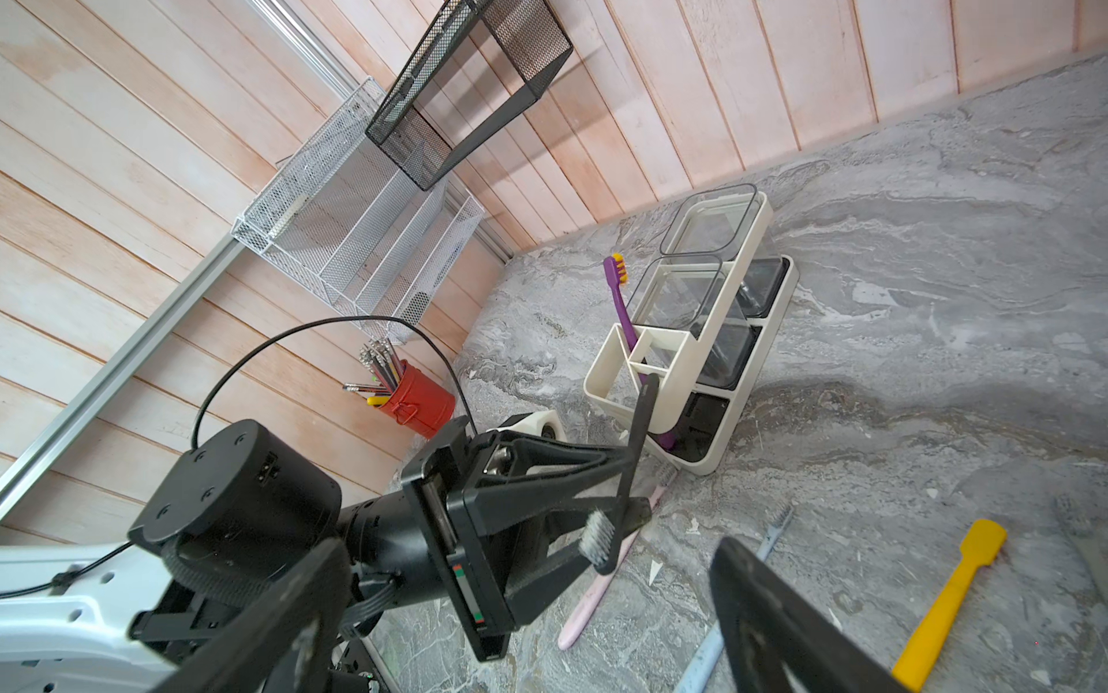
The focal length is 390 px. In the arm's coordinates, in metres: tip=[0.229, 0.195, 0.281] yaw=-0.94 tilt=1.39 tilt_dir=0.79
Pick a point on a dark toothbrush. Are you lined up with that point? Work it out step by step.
Dark toothbrush: at (633, 446)
Spot straight below the gripper: below the picture
Gap right in the picture ~ -0.004 m
Gap up in the picture ~ 0.076 m
Picture right, in the arm's axes = (cos(yaw), sin(yaw)) = (cos(-0.94), sin(-0.94)) = (0.590, -0.808)
Picture up, in the arm's axes = (-sin(yaw), cos(yaw)) = (0.808, 0.590)
Move = gap right * picture right + gap up * picture up = -0.004 * (0.590, -0.808) + 0.076 * (0.808, 0.590) = (0.059, 0.048) m
New position = tip + move = (0.229, 0.195) + (0.059, 0.048) = (0.288, 0.243) m
Distance to move = sqrt(0.059**2 + 0.048**2) = 0.076 m
Lined up (within 0.02 m)? 0.076 >= 0.02, so no
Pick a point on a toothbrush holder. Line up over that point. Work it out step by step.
Toothbrush holder: at (680, 371)
Spot straight below the gripper: below the picture
Gap right in the picture ~ 0.010 m
Gap up in the picture ~ 0.185 m
Picture right, in the arm's axes = (cos(yaw), sin(yaw)) = (cos(-0.94), sin(-0.94)) = (0.590, -0.808)
Picture up, in the arm's axes = (-sin(yaw), cos(yaw)) = (0.808, 0.590)
Move = gap right * picture right + gap up * picture up = 0.010 * (0.590, -0.808) + 0.185 * (0.808, 0.590) = (0.155, 0.101) m
New position = tip + move = (0.229, 0.195) + (0.155, 0.101) = (0.384, 0.296) m
Distance to move = sqrt(0.155**2 + 0.101**2) = 0.185 m
Lined up before moving (within 0.02 m)? 0.185 >= 0.02, so no
